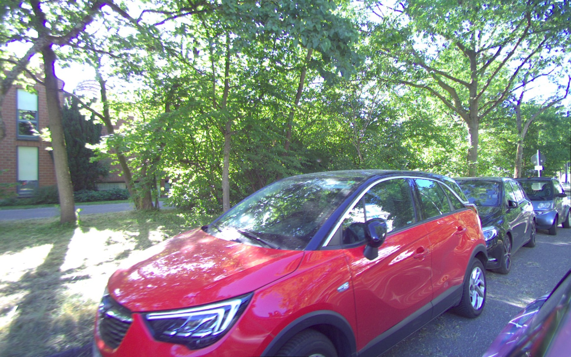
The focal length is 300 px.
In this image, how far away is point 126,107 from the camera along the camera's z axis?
36.8 ft

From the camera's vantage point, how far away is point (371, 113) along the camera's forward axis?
443 inches

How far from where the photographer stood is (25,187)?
15094mm

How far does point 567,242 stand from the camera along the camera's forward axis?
6695 mm

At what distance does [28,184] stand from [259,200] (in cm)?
1779

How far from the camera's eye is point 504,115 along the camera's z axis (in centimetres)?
2499

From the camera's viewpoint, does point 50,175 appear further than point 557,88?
No

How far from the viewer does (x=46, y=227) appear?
735 centimetres

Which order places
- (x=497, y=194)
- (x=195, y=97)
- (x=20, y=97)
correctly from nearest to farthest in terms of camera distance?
(x=195, y=97)
(x=497, y=194)
(x=20, y=97)

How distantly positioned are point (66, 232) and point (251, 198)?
20.1 ft

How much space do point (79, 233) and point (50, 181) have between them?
11.5m

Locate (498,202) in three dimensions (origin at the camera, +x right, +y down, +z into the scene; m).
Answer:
(3.77, 0.46, 5.13)

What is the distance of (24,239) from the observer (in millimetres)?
5871

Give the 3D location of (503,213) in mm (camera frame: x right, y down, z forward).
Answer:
(3568, 595, 4750)

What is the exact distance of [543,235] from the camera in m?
7.62

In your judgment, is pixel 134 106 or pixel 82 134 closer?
pixel 134 106

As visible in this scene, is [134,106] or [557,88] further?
[557,88]

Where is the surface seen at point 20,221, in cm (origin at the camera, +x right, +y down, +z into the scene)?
(-738, 126, 834)

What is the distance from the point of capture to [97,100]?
39.2 feet

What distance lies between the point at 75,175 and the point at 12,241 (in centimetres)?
1226

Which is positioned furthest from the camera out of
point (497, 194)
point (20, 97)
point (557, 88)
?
point (557, 88)

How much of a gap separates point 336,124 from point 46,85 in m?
9.90

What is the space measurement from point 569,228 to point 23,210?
728 inches
